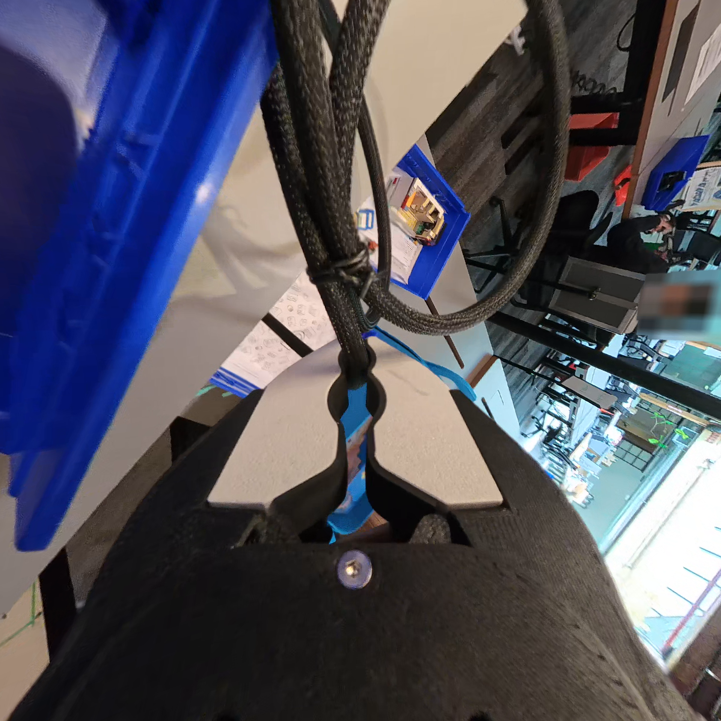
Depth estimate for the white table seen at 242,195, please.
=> 149 millimeters
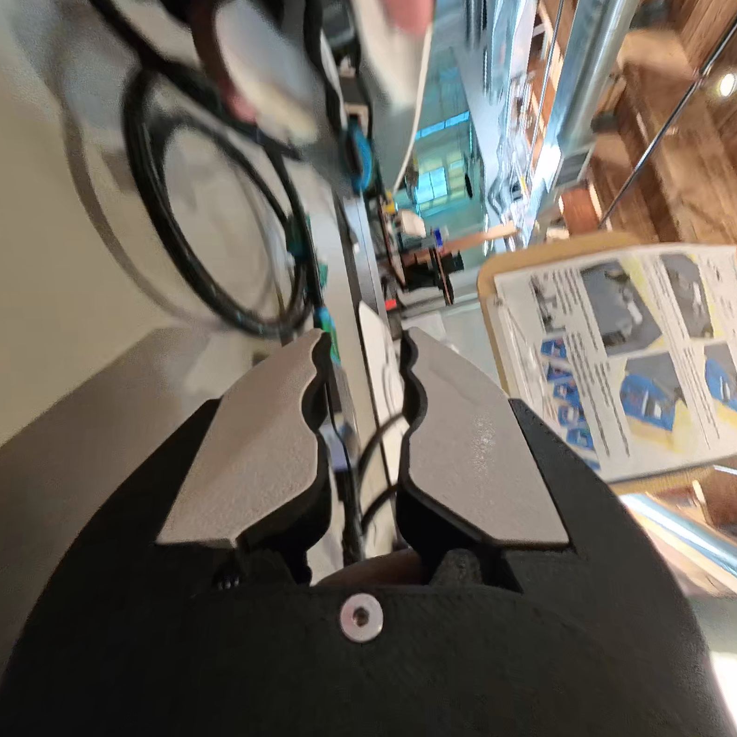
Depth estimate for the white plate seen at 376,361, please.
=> 452 millimeters
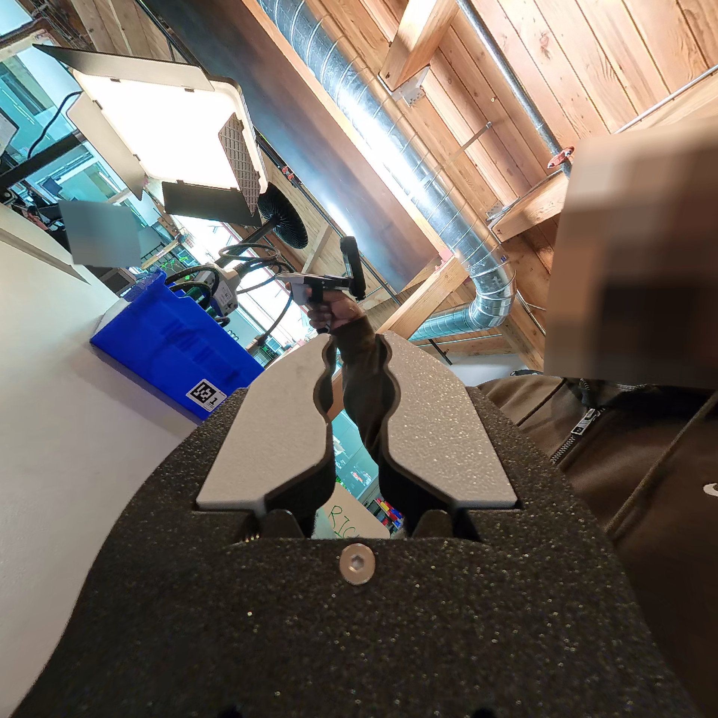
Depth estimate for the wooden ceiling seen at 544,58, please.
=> 1646 millimeters
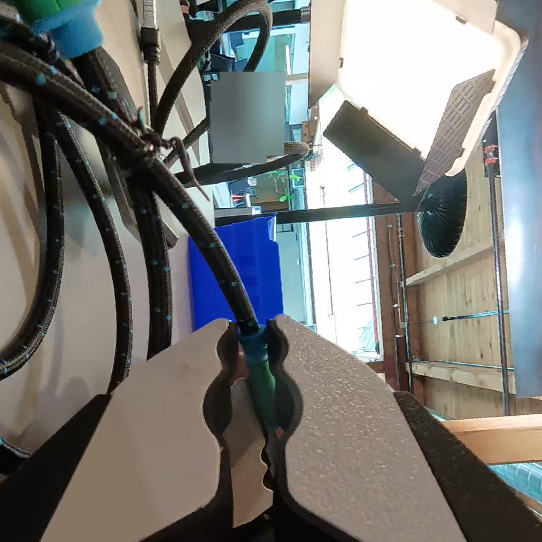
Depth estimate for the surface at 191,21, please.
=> 751 millimeters
